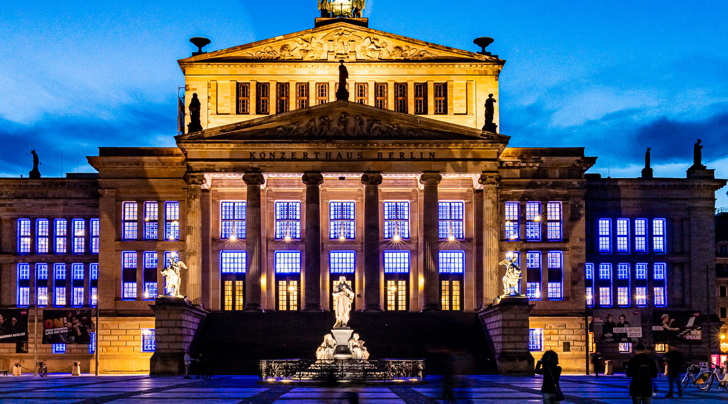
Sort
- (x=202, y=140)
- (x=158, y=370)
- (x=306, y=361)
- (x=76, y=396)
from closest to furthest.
(x=76, y=396) → (x=306, y=361) → (x=158, y=370) → (x=202, y=140)

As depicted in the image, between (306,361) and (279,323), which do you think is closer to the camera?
(306,361)

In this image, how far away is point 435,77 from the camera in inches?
2979

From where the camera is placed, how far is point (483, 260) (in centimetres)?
6952

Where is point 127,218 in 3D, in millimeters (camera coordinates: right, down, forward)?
(-17987, 1260, 74693)

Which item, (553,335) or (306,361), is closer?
(306,361)

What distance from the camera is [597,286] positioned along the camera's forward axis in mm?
78696

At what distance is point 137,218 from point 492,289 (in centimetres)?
2733

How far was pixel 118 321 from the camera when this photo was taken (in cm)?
7307

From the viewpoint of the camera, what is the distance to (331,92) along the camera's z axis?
246 ft

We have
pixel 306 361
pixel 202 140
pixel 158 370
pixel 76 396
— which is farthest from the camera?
pixel 202 140

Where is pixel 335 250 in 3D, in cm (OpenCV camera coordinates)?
(-217, 361, 7401)

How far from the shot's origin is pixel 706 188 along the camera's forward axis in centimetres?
7947

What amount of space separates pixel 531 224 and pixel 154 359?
31892 millimetres

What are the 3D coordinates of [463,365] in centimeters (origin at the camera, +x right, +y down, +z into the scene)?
(245, 401, 2423)

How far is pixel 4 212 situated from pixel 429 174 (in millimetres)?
34478

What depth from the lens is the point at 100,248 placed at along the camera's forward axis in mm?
74192

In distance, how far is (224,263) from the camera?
7299cm

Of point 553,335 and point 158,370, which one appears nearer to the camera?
point 158,370

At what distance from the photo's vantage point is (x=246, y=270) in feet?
225

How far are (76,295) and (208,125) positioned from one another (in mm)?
17108

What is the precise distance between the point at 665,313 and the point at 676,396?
148ft

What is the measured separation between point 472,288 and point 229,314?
18771 mm
